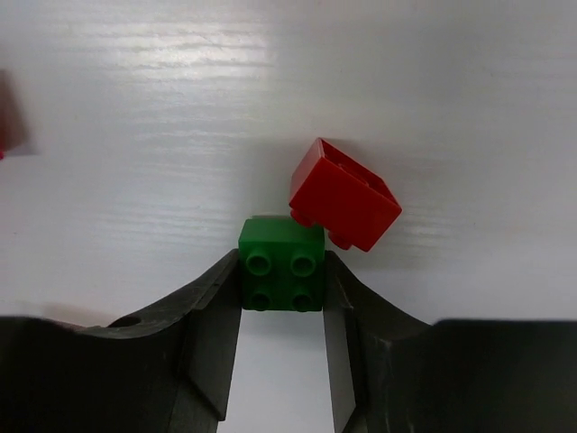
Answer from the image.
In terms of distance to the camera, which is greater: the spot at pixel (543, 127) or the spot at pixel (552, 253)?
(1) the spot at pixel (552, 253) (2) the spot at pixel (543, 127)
1
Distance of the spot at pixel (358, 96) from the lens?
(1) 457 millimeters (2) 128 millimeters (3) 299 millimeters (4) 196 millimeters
2
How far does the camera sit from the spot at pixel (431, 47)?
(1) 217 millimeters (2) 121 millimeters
2
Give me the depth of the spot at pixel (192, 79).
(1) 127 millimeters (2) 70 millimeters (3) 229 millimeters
1
